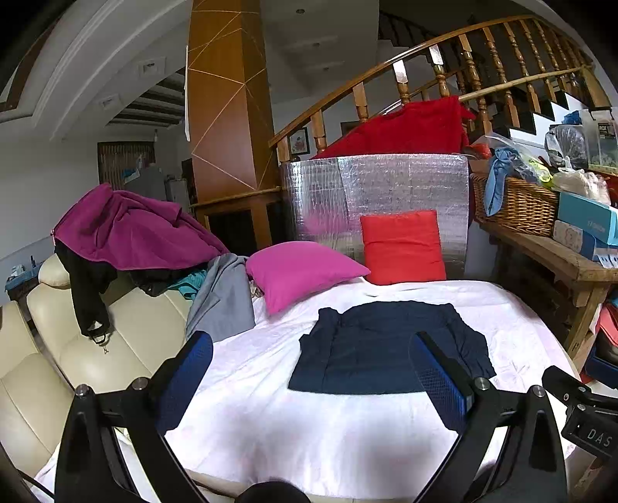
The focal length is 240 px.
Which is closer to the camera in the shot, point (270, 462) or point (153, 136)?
point (270, 462)

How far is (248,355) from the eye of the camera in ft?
2.199

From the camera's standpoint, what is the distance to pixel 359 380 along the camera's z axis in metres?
0.468

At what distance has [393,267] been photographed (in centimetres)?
105.2

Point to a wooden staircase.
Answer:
(482,62)

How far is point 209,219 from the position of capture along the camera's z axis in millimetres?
1204

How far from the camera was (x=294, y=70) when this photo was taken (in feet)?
10.084

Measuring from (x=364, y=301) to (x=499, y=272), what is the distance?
95.9cm

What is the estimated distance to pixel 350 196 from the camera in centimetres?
121.0

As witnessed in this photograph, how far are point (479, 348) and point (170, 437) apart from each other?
0.777 meters

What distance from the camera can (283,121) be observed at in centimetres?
410.6

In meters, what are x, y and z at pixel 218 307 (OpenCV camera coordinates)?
(-0.333, 0.159, 0.821)

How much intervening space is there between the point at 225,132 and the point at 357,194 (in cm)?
76.6

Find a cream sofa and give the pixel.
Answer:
(77, 348)

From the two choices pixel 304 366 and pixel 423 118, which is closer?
pixel 304 366

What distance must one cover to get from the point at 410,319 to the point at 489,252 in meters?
0.938

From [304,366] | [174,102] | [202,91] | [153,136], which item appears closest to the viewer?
[304,366]

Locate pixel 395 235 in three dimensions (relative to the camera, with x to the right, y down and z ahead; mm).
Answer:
(431, -148, 1124)

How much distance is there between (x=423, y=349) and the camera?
9.3 cm
